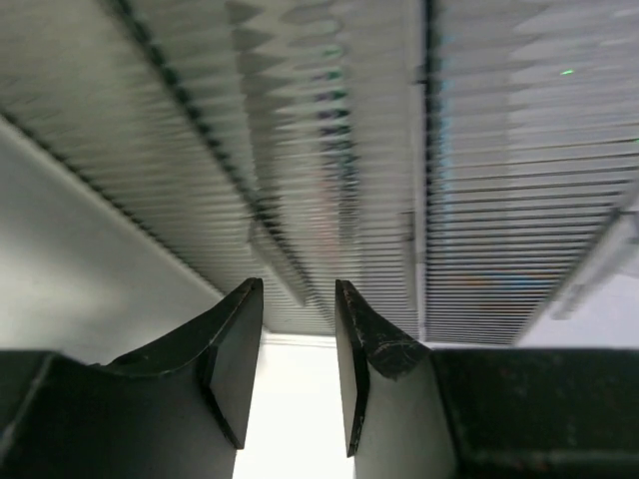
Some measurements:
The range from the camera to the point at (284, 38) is 7.8 cm.
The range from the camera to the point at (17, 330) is 10.8 cm.
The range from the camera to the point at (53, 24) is 7.9 cm.
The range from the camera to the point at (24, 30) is 8.1 cm.
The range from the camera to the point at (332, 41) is 7.7 cm.
